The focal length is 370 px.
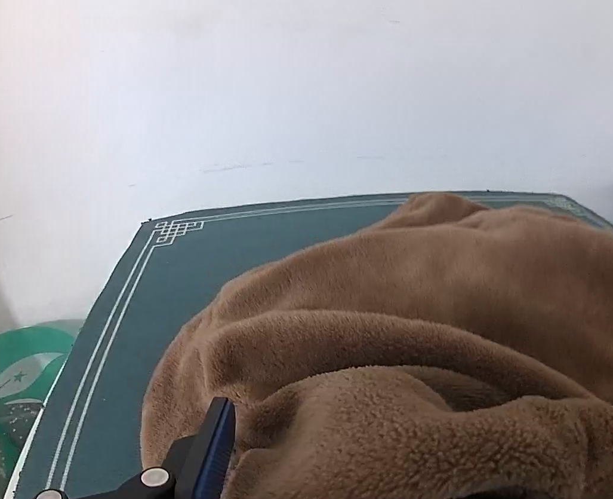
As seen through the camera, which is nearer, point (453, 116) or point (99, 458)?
point (99, 458)

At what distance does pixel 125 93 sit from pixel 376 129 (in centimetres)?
41.1

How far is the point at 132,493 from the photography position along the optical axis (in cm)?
5.9

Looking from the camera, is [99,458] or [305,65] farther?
[305,65]

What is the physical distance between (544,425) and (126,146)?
24.20 inches

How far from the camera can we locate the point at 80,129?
0.496 m

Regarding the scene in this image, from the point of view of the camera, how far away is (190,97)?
518mm

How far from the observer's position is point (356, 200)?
574 mm

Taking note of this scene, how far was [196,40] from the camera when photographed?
18.80 inches

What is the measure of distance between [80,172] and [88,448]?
0.492 metres

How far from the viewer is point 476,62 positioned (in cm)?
55.8

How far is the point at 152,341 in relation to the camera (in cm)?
28.7

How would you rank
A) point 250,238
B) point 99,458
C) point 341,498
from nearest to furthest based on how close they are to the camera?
1. point 341,498
2. point 99,458
3. point 250,238

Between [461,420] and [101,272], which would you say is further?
[101,272]

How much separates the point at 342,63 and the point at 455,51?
0.210 m

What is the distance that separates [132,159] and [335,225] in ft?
1.135

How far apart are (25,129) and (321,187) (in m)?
0.531

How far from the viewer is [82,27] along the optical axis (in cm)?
42.0

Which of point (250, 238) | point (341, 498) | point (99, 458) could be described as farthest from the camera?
point (250, 238)

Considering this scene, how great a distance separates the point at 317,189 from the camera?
2.050ft

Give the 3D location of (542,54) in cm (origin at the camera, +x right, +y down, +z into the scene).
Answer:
(47.5, -42.3, 55.7)

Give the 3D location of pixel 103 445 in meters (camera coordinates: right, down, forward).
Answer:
(-0.135, 0.124, 0.189)

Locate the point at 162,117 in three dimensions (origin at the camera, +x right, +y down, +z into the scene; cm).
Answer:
(-22.2, -21.5, 52.2)
